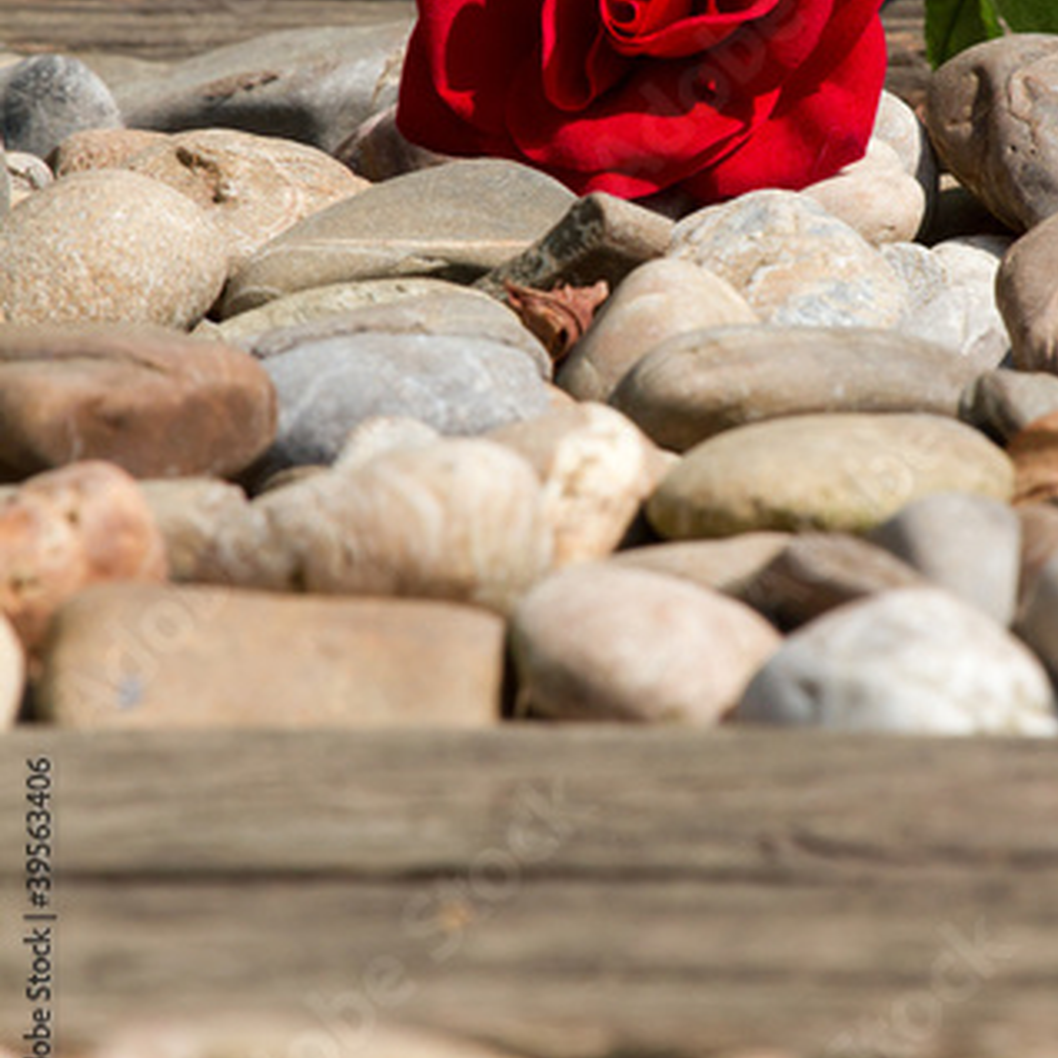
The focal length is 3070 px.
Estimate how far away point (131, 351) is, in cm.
51.3
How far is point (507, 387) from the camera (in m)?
0.530
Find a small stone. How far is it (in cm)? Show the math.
Pixel: (267, 663)
Edge pixels: (48, 657), (500, 667)
Size in the image = √((500 - 48)² + (667 - 657)²) = 452 px
Real size ≈ 6.7 cm
Depth = focal length × real size / size in the image = 3070 × 6.7 / 452 = 45.5 cm
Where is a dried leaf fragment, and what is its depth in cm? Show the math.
Pixel: (557, 311)
Edge pixels: (514, 311), (593, 314)
Size in the image = √((593 - 514)² + (314 - 311)²) = 79 px
Real size ≈ 1.5 cm
Depth = focal length × real size / size in the image = 3070 × 1.5 / 79 = 58.3 cm
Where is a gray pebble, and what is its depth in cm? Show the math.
Pixel: (394, 390)
Edge pixels: (281, 400), (537, 374)
Size in the image = √((537 - 281)² + (400 - 374)²) = 257 px
Real size ≈ 4.4 cm
Depth = focal length × real size / size in the image = 3070 × 4.4 / 257 = 52.6 cm
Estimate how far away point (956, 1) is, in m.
0.695
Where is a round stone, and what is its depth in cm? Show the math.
Pixel: (823, 474)
Edge pixels: (650, 500), (1003, 454)
Size in the image = √((1003 - 650)² + (500 - 454)²) = 356 px
Real size ≈ 5.7 cm
Depth = focal length × real size / size in the image = 3070 × 5.7 / 356 = 49.2 cm
